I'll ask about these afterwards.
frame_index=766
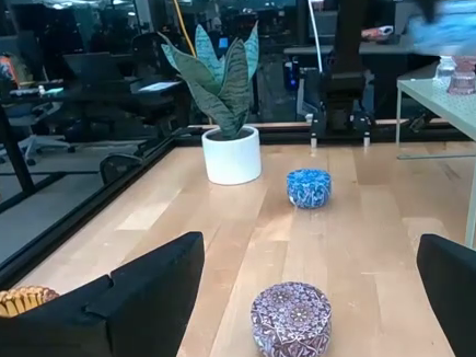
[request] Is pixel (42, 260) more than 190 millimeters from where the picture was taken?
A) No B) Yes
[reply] B) Yes
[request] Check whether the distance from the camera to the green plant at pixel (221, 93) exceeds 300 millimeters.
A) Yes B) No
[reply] A) Yes
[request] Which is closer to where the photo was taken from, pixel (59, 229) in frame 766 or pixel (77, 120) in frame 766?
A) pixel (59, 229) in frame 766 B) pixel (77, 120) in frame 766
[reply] A) pixel (59, 229) in frame 766
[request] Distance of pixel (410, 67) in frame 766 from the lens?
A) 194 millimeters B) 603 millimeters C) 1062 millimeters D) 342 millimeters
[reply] C) 1062 millimeters
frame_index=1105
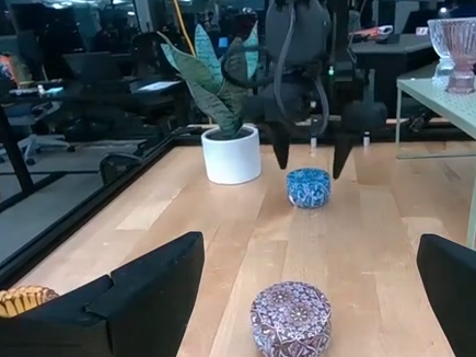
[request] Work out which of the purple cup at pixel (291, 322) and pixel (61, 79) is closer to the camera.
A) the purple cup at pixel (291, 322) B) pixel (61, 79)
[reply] A) the purple cup at pixel (291, 322)
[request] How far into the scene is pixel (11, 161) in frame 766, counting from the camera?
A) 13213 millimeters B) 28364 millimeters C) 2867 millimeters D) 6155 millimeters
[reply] C) 2867 millimeters
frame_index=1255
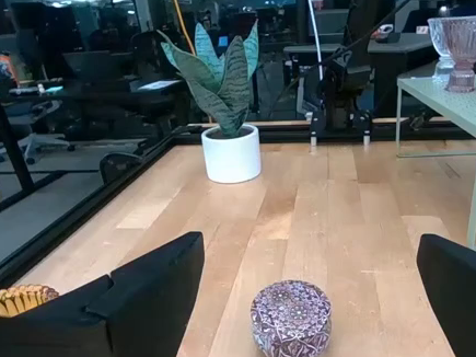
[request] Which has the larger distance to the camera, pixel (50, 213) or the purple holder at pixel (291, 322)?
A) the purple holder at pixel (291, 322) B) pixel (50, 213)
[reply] B) pixel (50, 213)
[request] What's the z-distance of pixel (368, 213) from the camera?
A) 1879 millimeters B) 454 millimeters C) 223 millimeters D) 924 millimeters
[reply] B) 454 millimeters
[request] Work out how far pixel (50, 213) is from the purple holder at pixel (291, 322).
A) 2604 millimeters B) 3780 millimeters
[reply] A) 2604 millimeters
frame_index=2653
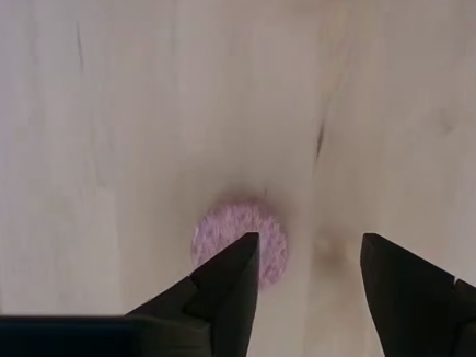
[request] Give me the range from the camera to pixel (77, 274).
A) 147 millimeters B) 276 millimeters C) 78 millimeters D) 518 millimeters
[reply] B) 276 millimeters
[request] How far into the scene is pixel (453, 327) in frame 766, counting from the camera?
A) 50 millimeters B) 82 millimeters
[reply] B) 82 millimeters
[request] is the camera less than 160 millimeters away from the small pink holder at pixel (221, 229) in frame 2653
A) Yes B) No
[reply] B) No
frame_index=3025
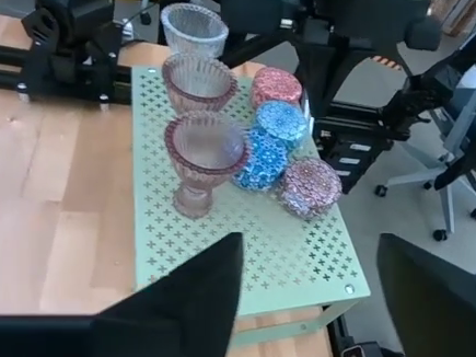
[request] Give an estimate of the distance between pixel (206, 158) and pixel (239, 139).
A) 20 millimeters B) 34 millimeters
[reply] B) 34 millimeters
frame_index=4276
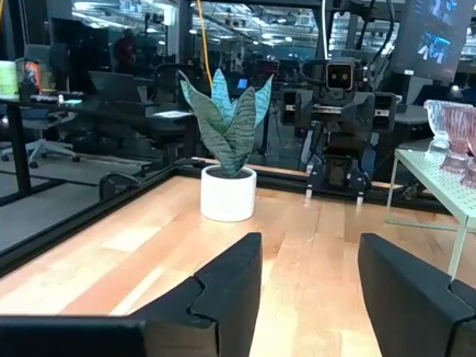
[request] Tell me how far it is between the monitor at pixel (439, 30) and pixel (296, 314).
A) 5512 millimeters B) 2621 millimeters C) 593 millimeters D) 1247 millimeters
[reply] D) 1247 millimeters
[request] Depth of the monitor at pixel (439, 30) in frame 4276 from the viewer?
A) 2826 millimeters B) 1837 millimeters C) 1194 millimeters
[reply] C) 1194 millimeters
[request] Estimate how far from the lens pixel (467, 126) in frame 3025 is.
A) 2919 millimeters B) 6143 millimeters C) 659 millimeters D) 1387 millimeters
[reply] D) 1387 millimeters
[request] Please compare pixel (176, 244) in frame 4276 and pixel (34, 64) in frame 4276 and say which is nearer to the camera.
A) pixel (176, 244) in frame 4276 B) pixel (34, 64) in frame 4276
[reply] A) pixel (176, 244) in frame 4276
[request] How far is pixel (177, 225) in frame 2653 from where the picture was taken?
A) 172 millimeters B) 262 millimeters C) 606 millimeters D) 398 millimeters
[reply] B) 262 millimeters
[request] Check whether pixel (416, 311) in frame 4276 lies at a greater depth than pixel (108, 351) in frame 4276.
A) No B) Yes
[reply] B) Yes
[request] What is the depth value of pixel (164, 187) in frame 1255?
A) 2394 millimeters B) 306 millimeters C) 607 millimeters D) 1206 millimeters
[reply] C) 607 millimeters
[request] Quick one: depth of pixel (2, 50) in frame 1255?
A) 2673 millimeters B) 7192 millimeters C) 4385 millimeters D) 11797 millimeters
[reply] A) 2673 millimeters
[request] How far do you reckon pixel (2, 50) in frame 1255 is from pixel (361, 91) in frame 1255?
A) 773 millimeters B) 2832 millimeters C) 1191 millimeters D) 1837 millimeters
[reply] B) 2832 millimeters
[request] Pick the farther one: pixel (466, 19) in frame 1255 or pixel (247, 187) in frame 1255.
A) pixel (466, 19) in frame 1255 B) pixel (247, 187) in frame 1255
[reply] B) pixel (247, 187) in frame 1255
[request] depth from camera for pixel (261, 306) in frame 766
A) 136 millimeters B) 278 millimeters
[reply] B) 278 millimeters
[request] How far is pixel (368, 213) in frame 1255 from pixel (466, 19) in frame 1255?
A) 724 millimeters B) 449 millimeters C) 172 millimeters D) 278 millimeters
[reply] D) 278 millimeters
